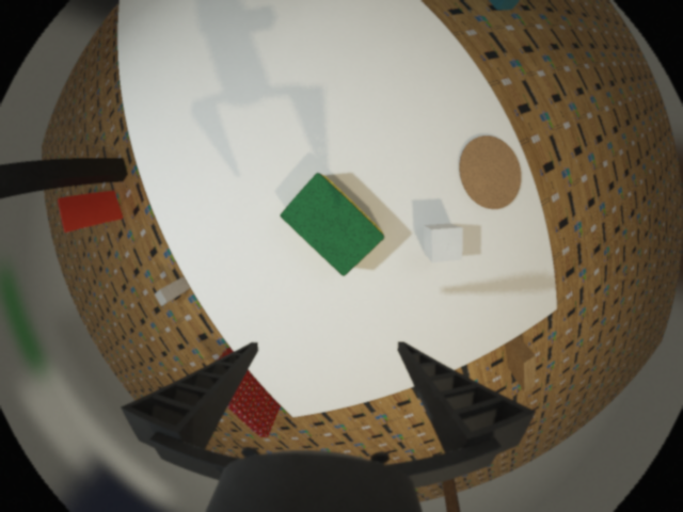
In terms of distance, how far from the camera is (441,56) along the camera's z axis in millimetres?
198

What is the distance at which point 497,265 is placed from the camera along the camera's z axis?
26.2cm

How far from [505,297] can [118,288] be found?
105.05 inches

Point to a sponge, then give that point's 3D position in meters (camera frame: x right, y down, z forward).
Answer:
(332, 224), at (-0.009, -0.032, 0.238)

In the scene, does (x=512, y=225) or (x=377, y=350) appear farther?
(x=377, y=350)

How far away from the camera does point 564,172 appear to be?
0.875m

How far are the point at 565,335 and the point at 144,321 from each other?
3.572 meters

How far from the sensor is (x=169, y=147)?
0.869ft

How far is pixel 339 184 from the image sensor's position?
0.259 meters

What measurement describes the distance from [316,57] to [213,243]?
0.950ft

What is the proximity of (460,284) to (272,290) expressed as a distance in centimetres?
25.1

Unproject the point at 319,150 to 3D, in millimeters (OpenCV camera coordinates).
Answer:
(-26, -123, 251)

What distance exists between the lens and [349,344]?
1.029 ft

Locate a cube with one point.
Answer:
(443, 242)

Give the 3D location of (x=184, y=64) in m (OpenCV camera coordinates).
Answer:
(-0.259, -0.316, 0.224)

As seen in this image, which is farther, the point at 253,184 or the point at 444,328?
the point at 444,328

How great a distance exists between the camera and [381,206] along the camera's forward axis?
10.26 inches

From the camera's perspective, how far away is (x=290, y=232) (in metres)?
0.280

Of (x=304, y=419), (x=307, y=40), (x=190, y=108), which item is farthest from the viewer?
(x=304, y=419)

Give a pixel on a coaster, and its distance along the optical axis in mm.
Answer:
[490,172], 229 mm
